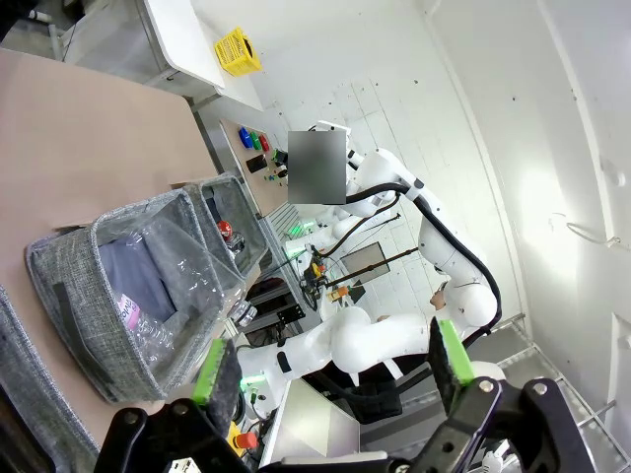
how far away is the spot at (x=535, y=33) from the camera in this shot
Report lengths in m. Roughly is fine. roughly 1.61 metres
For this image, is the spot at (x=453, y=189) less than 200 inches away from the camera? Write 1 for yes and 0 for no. 1
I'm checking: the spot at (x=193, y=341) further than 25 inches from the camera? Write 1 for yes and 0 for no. 0
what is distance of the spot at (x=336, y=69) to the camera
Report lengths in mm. roughly 3129 millimetres
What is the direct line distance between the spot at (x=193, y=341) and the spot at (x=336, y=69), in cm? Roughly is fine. roughly 321 centimetres
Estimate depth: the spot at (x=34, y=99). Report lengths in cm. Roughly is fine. roughly 38 centimetres
